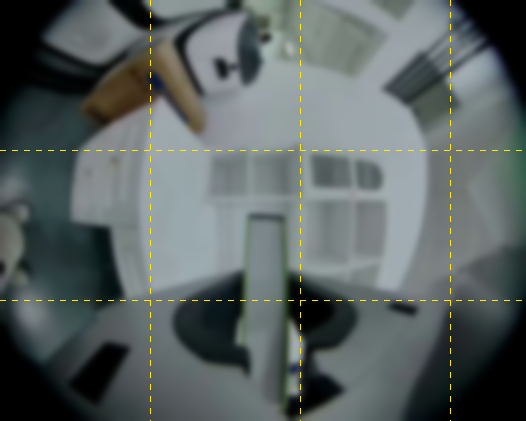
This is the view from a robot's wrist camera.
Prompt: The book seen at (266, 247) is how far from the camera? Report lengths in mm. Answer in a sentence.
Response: The camera is separated from the book seen at (266, 247) by 106 mm.

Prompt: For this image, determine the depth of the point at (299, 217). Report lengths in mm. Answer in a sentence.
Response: Measured from the camera, the point at (299, 217) is 635 mm away.

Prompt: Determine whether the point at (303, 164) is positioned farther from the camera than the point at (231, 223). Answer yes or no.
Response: No.

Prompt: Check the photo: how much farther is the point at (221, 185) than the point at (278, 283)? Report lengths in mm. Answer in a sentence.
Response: The point at (221, 185) is more remote from the camera than the point at (278, 283) by 722 mm.

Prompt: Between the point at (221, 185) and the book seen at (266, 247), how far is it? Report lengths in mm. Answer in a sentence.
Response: Between the book seen at (266, 247) and the point at (221, 185), the distance is 793 mm.

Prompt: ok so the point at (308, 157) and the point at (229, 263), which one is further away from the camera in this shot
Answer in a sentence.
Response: In terms of distance to the camera, between the point at (308, 157) and the point at (229, 263) the larger belongs to the point at (229, 263).

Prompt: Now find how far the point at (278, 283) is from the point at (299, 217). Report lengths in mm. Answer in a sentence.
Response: Measured in 3D, the distance from the point at (299, 217) to the point at (278, 283) is 569 mm.

